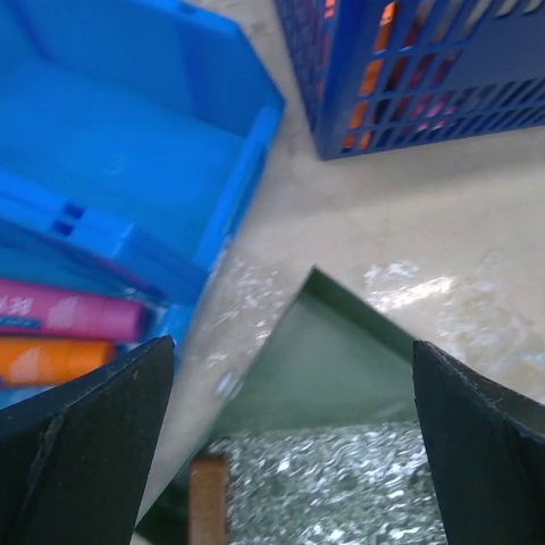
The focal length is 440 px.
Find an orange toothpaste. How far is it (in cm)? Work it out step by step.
Location: (25, 361)
Opposite edges: (31, 337), (31, 386)
Apparent span = 386 − 337 = 49 px
Physical span ≈ 3.1 cm
Depth = focal length × physical span / apparent span = 440 × 3.1 / 49 = 27.8 cm
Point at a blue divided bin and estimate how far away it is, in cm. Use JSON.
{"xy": [115, 136], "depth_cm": 35.1}
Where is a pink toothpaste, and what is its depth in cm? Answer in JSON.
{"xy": [36, 311], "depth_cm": 28.7}
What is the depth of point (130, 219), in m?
0.34
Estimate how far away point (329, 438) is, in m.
0.32
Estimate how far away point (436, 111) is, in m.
0.33
